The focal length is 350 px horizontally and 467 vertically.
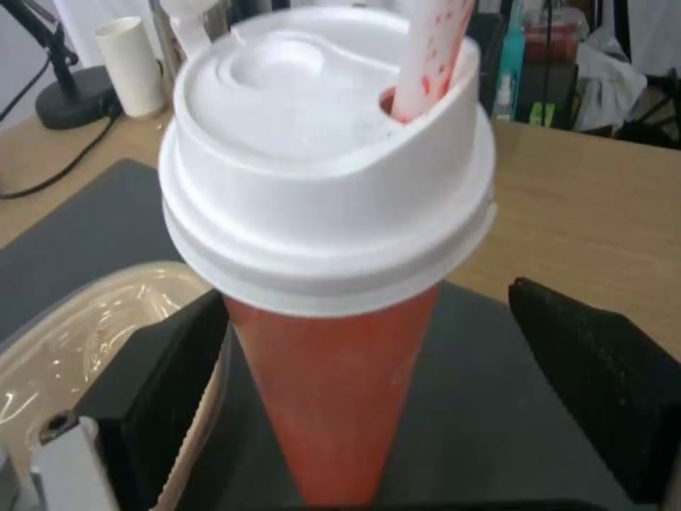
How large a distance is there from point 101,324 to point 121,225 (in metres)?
0.185

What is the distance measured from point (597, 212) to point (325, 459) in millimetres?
344

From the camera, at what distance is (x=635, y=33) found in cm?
222.5

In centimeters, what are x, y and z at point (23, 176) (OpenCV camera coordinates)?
(-44.5, -8.9, 47.3)

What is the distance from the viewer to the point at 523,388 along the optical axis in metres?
0.245

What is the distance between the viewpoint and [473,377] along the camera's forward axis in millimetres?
252

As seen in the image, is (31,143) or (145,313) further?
(31,143)

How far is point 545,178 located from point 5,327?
21.77 inches

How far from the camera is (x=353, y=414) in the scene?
0.414 feet

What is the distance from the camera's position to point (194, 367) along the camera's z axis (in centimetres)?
10.0

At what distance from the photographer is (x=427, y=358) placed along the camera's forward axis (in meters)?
0.264

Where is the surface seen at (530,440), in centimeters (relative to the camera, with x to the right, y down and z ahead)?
(12.3, 8.8, 22.5)

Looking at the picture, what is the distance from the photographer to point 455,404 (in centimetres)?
24.1

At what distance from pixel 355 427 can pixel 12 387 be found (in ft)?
0.725

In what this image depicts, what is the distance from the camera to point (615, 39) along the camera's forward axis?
1747 millimetres

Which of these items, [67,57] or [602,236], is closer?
[602,236]

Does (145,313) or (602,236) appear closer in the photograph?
(145,313)
